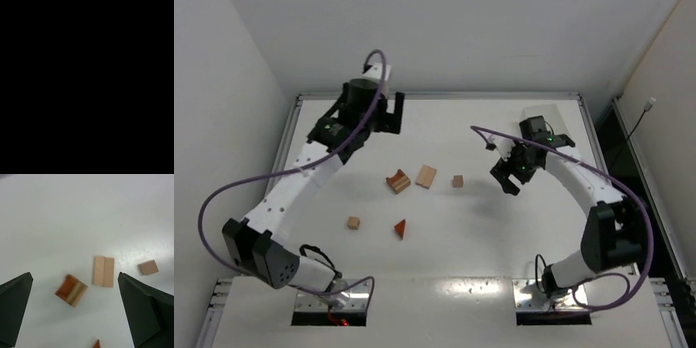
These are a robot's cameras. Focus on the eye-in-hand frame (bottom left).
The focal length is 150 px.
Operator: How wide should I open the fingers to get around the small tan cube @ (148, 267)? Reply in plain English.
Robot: Maybe 1.6 inches.
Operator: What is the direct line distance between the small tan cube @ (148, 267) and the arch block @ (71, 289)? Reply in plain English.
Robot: Around 8.0 inches, point to point.
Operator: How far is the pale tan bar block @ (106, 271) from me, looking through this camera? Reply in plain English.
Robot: It's about 15.1 inches away.
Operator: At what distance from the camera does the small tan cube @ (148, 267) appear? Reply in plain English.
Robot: It's about 14.7 inches away.
